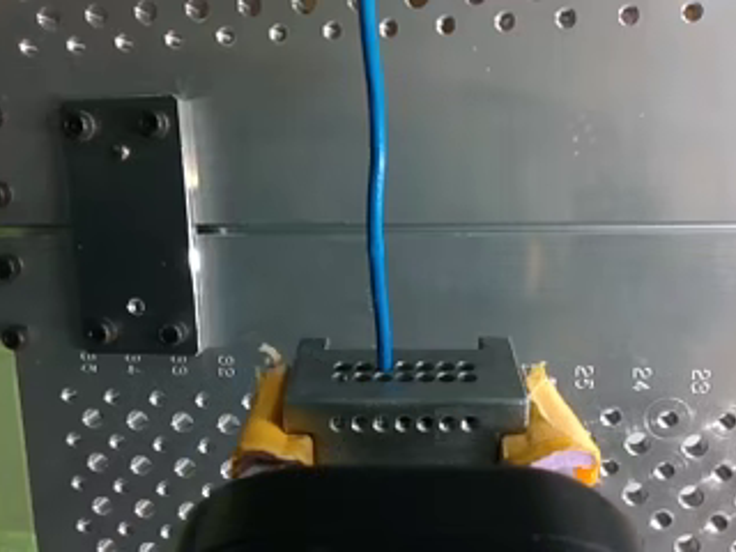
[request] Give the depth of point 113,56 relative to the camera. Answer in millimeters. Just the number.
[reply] 266
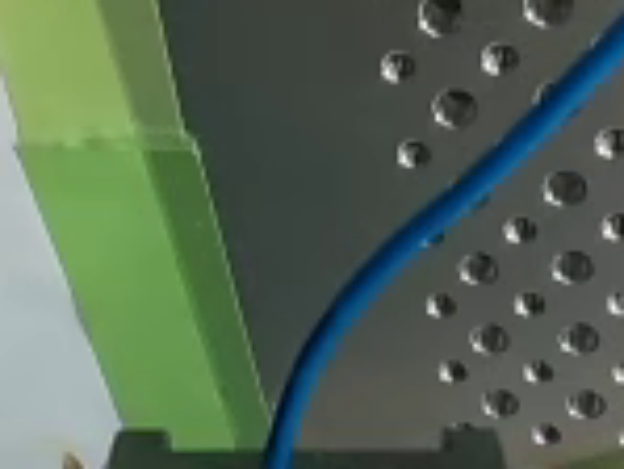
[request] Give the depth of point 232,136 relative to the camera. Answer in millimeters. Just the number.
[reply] 277
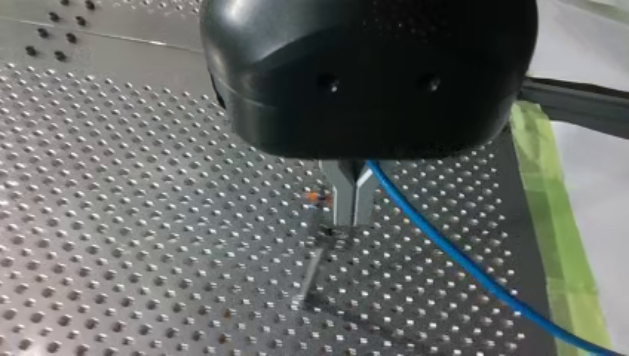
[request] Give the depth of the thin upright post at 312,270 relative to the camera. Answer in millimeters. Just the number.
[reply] 331
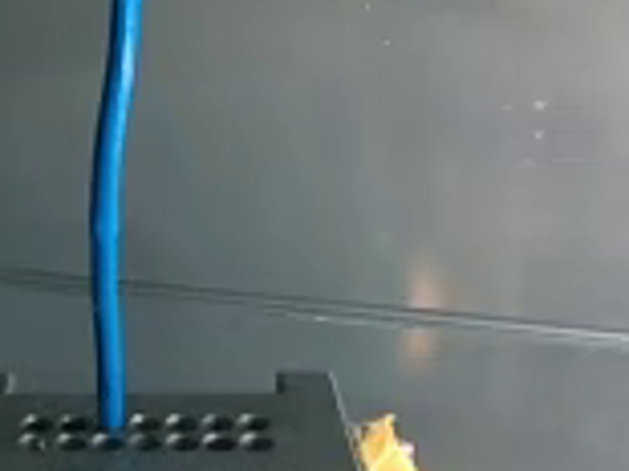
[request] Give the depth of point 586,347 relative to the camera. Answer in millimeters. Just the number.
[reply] 253
